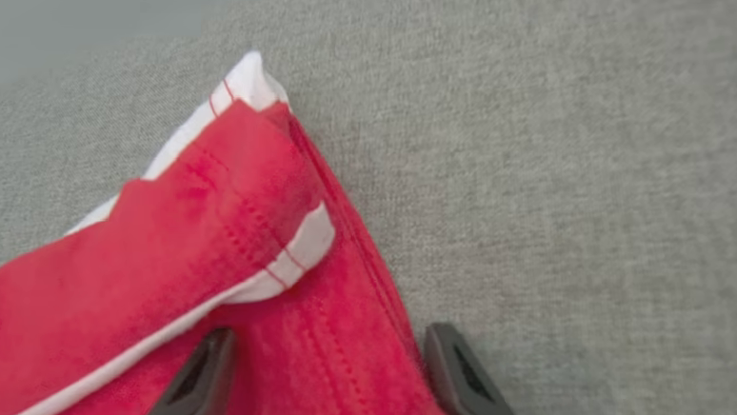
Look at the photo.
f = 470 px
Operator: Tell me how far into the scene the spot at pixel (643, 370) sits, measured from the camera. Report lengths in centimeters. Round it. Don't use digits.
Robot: eight centimetres
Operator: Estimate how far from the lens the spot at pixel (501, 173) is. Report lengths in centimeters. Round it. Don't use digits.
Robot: eleven centimetres
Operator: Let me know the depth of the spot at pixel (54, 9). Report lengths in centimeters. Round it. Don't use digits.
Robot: fifty-five centimetres
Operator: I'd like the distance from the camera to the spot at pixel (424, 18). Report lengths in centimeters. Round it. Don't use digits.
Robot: fourteen centimetres
